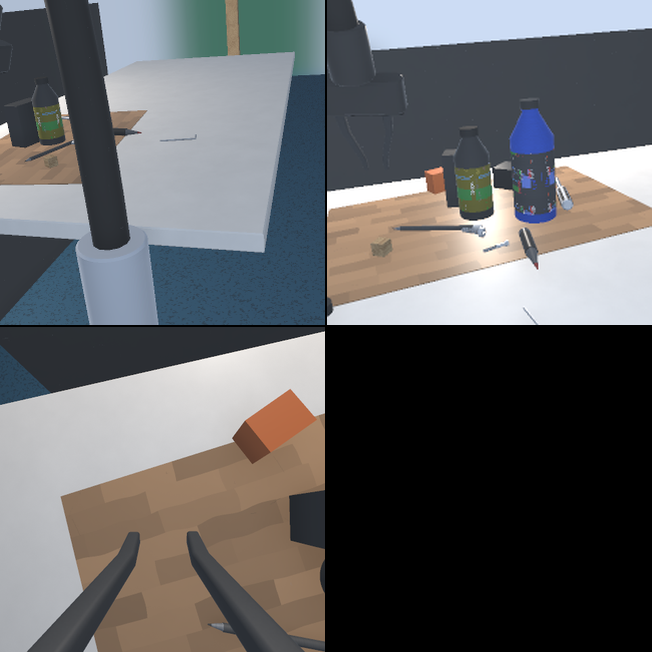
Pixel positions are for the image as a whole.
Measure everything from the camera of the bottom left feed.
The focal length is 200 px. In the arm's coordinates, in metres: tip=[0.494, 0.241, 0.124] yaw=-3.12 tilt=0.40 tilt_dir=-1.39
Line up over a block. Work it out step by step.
Block: pixel (273, 426)
Spot straight below the gripper: (168, 528)
Offset right in the picture ~ 0.091 m
Offset up in the picture ~ 0.088 m
Picture right, in the arm's axes = (cos(yaw), sin(yaw)) = (cos(-3.12), sin(-3.12)) = (-1.000, -0.022)
Picture up, in the arm's axes = (-sin(yaw), cos(yaw)) = (0.022, -1.000)
Move = offset right * picture right + offset up * picture up = 0.091 * (-1.000, -0.022) + 0.088 * (0.022, -1.000) = (-0.089, -0.090) m
Goal = tip + move = (0.494, 0.241) + (-0.089, -0.090) = (0.405, 0.151) m
Distance to move = sqrt((-0.089)**2 + (-0.090)**2) = 0.127 m
Lined up before the move (within 0.02 m)? 0.127 >= 0.02, so no
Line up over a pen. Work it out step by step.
Pen: pixel (302, 642)
Spot straight below the gripper: (168, 528)
Offset right in the picture ~ 0.120 m
Offset up in the picture ~ -0.101 m
Picture right, in the arm's axes = (cos(yaw), sin(yaw)) = (cos(-3.12), sin(-3.12)) = (-1.000, -0.022)
Picture up, in the arm's axes = (-sin(yaw), cos(yaw)) = (0.022, -1.000)
Move = offset right * picture right + offset up * picture up = 0.120 * (-1.000, -0.022) + (-0.101) * (0.022, -1.000) = (-0.122, 0.098) m
Goal = tip + move = (0.494, 0.241) + (-0.122, 0.098) = (0.372, 0.339) m
Distance to move = sqrt((-0.122)**2 + 0.098**2) = 0.156 m
Lined up before the move (within 0.02 m)? 0.156 >= 0.02, so no
